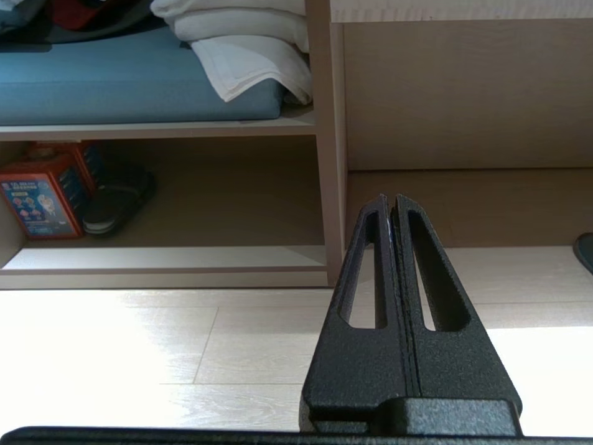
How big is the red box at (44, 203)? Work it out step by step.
True span: about 20.1 cm
Endpoints: (30, 159), (56, 238)
Apparent span = sqrt((56 - 30)^2 + (238 - 159)^2) = 83 px
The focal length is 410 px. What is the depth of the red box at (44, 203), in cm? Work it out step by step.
Depth = focal length * true span / apparent span = 410 * 20.1 / 83 = 99.3 cm
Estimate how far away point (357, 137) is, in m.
1.316
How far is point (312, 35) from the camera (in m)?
0.630
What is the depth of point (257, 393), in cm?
79.0
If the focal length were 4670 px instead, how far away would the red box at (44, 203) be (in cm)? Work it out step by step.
Depth = focal length * true span / apparent span = 4670 * 20.1 / 83 = 1130.9 cm
